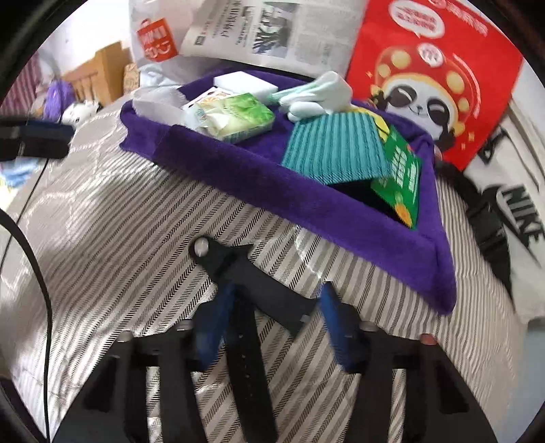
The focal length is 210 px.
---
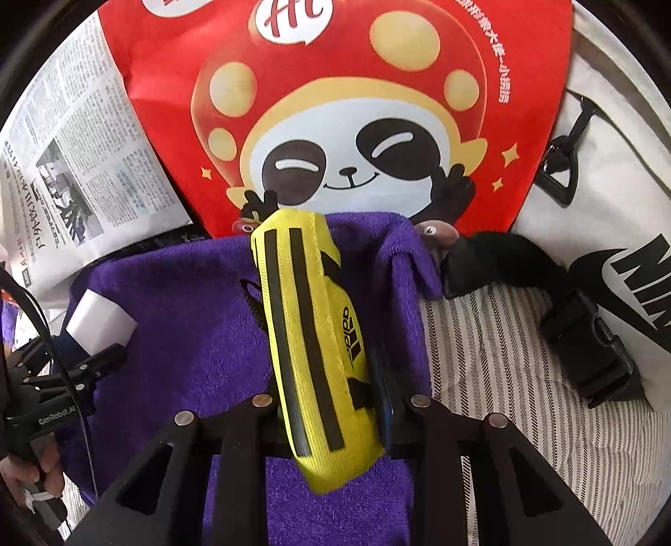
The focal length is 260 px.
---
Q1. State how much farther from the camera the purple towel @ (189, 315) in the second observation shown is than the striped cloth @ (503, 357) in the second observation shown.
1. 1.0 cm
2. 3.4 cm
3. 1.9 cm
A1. 2

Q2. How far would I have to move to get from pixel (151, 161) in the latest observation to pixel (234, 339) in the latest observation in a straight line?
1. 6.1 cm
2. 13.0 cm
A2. 2

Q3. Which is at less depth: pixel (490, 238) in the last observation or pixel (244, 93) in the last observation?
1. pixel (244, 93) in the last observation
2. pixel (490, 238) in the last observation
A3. 1

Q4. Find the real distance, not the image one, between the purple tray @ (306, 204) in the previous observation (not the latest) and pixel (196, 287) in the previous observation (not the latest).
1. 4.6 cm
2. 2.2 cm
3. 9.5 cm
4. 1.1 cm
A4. 3

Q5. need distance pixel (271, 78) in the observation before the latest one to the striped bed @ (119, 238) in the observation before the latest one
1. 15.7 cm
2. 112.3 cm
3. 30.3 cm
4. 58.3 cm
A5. 3

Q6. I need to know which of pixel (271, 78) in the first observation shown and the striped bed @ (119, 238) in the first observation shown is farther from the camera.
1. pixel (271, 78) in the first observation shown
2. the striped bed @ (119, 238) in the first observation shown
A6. 1

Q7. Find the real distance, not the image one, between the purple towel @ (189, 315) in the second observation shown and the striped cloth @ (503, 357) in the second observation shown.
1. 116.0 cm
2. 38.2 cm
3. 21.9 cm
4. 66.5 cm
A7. 3

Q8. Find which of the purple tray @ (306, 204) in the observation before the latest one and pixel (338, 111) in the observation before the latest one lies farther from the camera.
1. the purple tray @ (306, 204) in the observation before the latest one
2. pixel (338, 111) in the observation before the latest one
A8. 2

